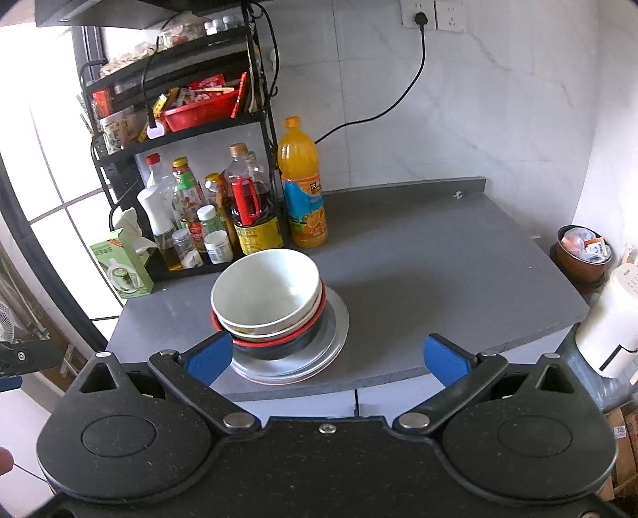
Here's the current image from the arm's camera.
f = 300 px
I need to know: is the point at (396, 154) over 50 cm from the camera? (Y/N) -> Y.
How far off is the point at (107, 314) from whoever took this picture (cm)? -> 101.4
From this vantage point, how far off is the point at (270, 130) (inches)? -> 25.2
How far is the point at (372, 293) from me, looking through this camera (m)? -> 0.541
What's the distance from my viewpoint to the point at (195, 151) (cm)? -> 65.7
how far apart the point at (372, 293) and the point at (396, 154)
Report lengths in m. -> 0.400
